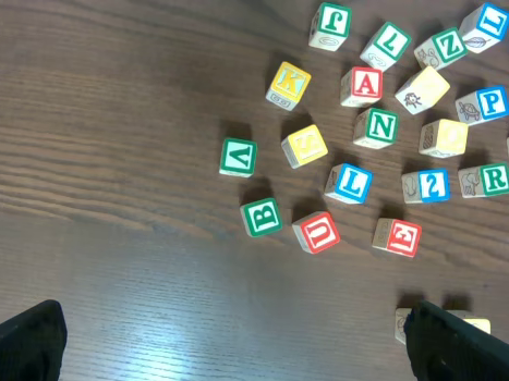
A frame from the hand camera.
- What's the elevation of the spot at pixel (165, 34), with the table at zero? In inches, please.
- 0.0 in
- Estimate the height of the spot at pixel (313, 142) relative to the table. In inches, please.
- 1.2 in
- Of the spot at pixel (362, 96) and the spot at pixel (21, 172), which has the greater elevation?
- the spot at pixel (362, 96)
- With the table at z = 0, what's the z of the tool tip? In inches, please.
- 9.9 in
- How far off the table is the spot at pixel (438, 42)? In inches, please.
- 1.2 in
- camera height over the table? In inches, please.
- 13.7 in
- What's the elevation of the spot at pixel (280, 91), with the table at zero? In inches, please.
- 1.2 in
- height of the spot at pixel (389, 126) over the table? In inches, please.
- 1.2 in
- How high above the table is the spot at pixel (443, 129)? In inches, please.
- 1.2 in
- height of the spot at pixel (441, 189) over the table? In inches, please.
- 1.2 in
